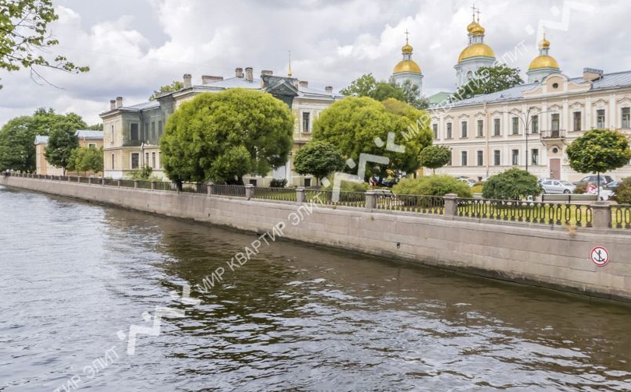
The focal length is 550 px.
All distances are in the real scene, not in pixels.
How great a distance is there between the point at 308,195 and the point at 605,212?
49.4 feet

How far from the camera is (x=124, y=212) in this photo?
42823mm

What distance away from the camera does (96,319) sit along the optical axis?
13105 millimetres

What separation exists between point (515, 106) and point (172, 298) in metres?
40.1

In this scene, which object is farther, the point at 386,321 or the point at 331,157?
the point at 331,157

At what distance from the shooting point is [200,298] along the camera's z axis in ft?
49.1

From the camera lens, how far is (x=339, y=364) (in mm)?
9953

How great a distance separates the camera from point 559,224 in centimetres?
1462

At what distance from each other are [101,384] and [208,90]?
44.4 metres

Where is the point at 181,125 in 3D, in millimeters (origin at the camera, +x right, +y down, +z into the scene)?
(-8068, -4292, 33687)

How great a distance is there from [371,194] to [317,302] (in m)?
8.05

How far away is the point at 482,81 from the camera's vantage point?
67516 mm

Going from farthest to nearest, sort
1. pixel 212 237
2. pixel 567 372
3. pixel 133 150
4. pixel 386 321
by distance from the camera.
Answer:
pixel 133 150
pixel 212 237
pixel 386 321
pixel 567 372

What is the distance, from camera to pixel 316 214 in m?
24.0

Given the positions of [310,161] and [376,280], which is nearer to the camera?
[376,280]

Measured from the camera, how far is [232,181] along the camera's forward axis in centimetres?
3386

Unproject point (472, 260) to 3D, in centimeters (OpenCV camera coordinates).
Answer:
(483, 197, 1675)

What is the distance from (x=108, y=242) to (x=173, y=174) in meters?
9.07

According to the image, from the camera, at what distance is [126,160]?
206 feet

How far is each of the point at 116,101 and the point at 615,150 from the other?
61.2 meters

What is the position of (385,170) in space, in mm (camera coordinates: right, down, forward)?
(4373, -1620, 33884)

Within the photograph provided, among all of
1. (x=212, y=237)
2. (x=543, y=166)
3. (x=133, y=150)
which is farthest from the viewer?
(x=133, y=150)

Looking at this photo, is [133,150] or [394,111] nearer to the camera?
[394,111]
